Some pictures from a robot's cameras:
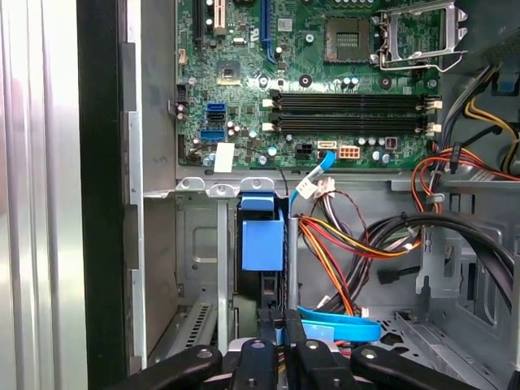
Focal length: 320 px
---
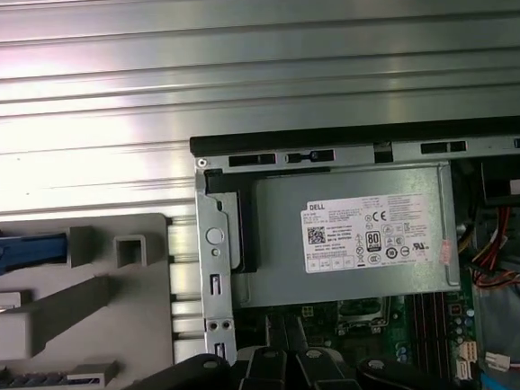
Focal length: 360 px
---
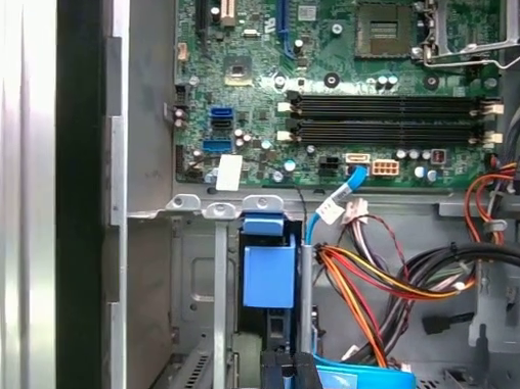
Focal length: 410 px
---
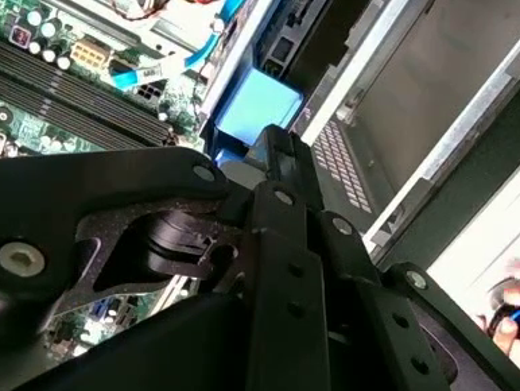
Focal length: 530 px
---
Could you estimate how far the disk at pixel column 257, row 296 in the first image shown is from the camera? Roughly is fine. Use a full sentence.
The distance between the lens and the disk at pixel column 257, row 296 in the first image shown is 17 centimeters.
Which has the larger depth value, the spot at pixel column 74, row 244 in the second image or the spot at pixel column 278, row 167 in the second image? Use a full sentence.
Comparing the spot at pixel column 278, row 167 in the second image and the spot at pixel column 74, row 244 in the second image, the more distant object is the spot at pixel column 74, row 244 in the second image.
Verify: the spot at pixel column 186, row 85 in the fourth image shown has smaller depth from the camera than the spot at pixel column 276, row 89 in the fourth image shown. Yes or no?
No
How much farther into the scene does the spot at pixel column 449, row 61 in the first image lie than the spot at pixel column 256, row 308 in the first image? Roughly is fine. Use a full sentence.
The difference in camera distance, the spot at pixel column 449, row 61 in the first image minus the spot at pixel column 256, row 308 in the first image, is 11 centimeters.
